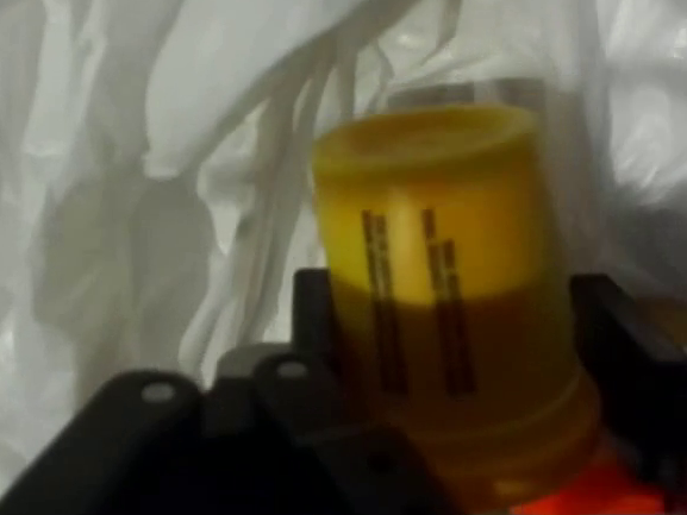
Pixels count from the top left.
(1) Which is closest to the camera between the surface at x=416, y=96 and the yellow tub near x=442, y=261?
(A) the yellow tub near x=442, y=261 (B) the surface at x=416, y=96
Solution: A
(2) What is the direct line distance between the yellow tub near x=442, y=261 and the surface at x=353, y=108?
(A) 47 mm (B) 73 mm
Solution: A
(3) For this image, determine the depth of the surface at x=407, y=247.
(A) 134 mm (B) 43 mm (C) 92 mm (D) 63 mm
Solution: A
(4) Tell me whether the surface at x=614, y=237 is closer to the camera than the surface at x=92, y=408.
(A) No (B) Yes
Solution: A
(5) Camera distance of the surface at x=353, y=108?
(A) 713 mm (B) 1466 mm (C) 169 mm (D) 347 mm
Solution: C
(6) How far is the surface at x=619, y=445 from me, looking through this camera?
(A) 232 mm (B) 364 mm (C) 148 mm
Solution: C
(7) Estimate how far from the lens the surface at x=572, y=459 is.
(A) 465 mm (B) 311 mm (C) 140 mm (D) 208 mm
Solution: C
